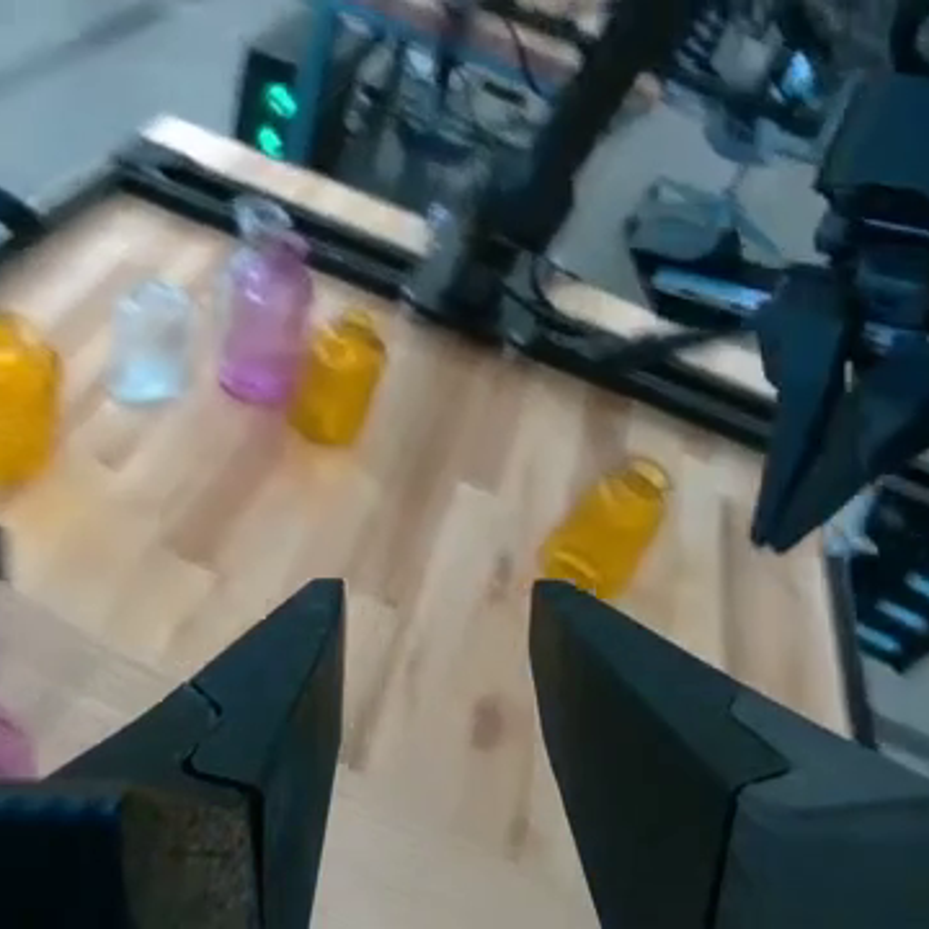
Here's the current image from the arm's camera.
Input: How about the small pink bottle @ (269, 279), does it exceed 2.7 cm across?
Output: yes
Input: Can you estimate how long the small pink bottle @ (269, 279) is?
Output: Roughly 15.4 cm.
